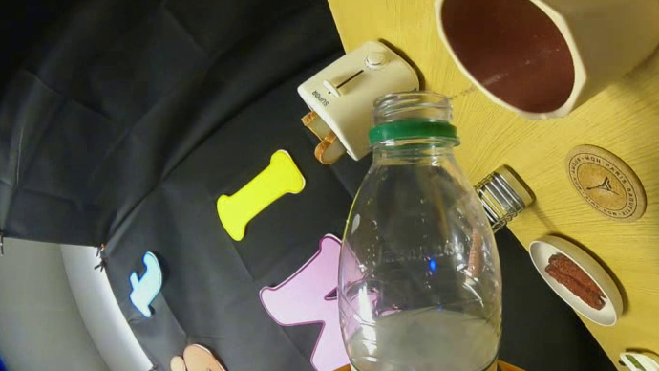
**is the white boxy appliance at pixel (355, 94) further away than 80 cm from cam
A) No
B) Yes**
A

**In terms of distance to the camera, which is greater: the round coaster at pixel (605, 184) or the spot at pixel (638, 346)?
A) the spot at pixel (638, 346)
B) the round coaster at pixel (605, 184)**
A

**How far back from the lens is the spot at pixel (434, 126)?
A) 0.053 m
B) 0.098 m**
B

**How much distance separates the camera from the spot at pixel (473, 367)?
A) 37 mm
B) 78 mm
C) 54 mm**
B

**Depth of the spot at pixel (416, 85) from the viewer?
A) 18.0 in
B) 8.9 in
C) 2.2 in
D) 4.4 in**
A

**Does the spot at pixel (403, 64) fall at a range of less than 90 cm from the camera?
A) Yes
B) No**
A

